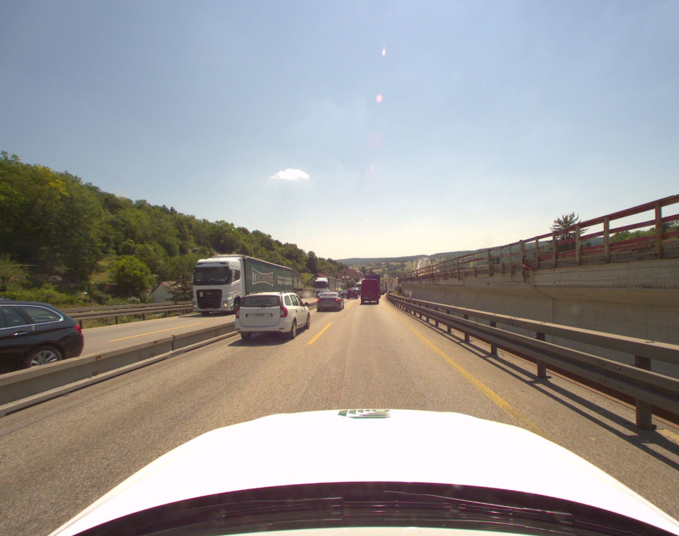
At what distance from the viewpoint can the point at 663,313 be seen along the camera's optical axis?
9.02m

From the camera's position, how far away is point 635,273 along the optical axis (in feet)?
29.2

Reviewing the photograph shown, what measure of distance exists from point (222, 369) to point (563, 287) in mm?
12858

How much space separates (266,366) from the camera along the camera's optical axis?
21.4ft

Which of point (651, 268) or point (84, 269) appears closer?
point (651, 268)

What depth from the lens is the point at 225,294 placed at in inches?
845

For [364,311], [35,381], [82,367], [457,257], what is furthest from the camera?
[457,257]

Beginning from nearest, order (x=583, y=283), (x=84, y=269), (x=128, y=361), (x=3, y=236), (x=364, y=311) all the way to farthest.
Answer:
(x=128, y=361)
(x=583, y=283)
(x=364, y=311)
(x=3, y=236)
(x=84, y=269)

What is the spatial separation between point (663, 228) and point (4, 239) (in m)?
96.0

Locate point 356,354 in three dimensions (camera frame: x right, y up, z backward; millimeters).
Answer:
(417, -2036, -7413)

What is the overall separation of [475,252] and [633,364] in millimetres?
19568

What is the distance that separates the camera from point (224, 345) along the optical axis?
30.3ft

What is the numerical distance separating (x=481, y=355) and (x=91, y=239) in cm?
8107

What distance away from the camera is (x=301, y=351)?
26.4 ft

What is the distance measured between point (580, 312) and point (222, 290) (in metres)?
20.0

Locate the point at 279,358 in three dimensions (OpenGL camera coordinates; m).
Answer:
(-1.36, -2.05, -7.24)

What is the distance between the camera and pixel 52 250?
215ft

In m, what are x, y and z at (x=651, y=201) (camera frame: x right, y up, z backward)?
(8.65, 1.82, -8.38)

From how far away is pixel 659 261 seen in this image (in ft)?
26.8

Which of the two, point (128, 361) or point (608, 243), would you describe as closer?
point (128, 361)

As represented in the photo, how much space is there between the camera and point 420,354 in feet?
24.0

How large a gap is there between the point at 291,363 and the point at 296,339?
331 centimetres

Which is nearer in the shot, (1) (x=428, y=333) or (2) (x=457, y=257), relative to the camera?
(1) (x=428, y=333)
